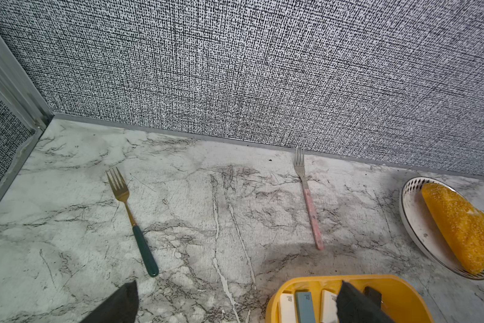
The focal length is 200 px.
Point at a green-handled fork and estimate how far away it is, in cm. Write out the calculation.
Location: (118, 183)
Edges: (111, 169), (157, 275)
Size in the image = √((157 − 111)² + (275 − 169)²) = 116 px
Real size ≈ 19.8 cm
Distance = focal length × real size / size in the image = 200 × 19.8 / 116 = 34.1 cm
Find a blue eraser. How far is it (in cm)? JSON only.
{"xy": [306, 318], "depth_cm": 30.2}
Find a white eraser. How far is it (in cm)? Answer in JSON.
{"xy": [328, 318], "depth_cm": 8.2}
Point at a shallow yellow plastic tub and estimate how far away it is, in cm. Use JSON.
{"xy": [403, 305], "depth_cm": 31.1}
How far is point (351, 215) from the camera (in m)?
0.421
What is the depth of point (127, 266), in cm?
30.7
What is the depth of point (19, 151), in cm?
40.3
